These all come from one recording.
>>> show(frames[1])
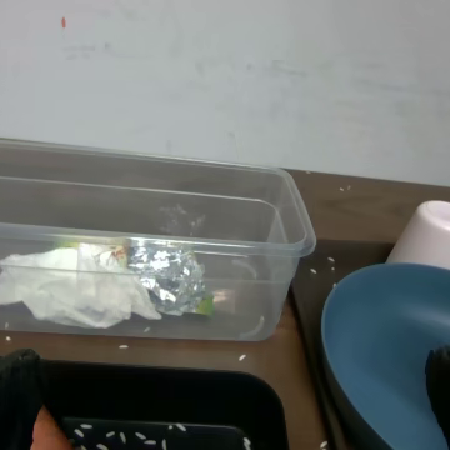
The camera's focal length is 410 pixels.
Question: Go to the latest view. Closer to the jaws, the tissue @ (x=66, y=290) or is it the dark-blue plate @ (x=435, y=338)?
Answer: The tissue

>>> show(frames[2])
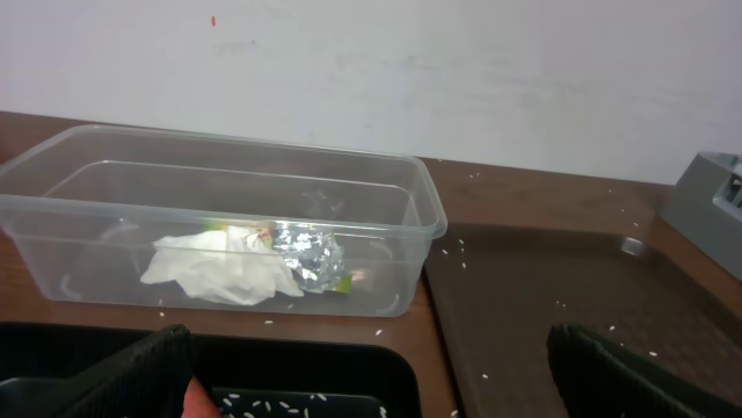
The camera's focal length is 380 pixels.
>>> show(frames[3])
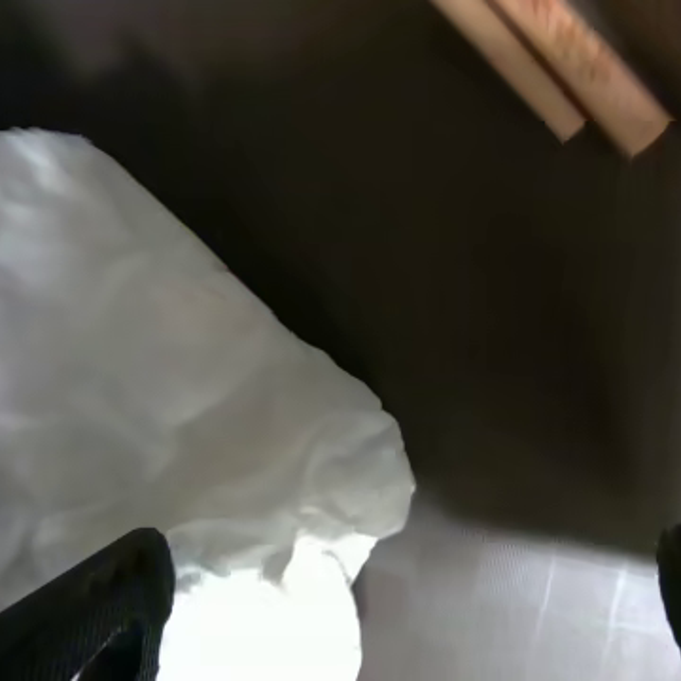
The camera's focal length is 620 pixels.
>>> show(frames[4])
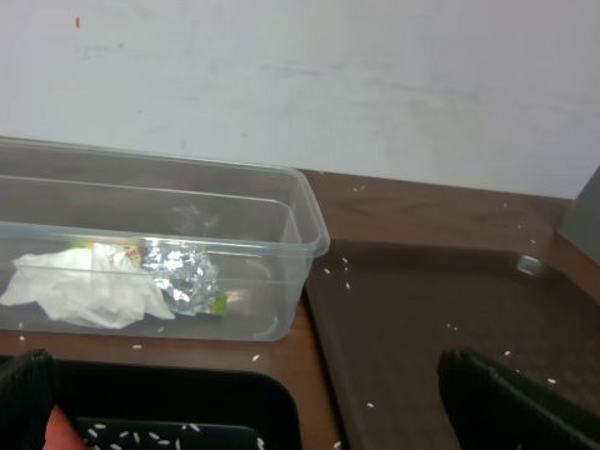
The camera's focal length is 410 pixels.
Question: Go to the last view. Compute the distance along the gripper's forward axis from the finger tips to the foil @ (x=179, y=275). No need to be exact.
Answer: ~16 cm

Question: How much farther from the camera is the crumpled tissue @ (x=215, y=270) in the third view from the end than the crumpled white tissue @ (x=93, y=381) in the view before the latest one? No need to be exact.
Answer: 19 cm

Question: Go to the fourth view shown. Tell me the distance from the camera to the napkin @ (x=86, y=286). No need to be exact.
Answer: ~28 cm

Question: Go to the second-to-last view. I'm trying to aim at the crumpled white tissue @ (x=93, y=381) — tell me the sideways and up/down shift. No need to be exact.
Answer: Left: 4 cm, up: 3 cm

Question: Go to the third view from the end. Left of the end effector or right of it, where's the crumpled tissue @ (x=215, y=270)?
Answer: Left

